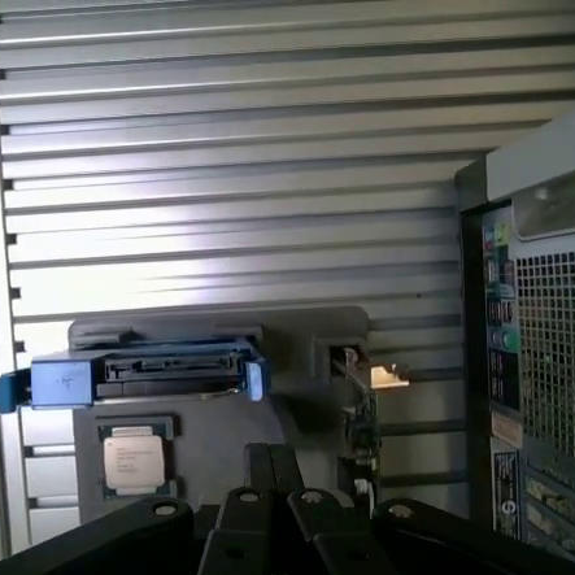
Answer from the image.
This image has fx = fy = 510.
[request] To grasp the square silver processor chip, what opening width is needed in mm? Tell me briefly.
[reply] It measures about 42 mm.
[request] Could you estimate how far the square silver processor chip is from the camera in mm? Tell me briefly.
[reply] Roughly 358 mm from the viewpoint.
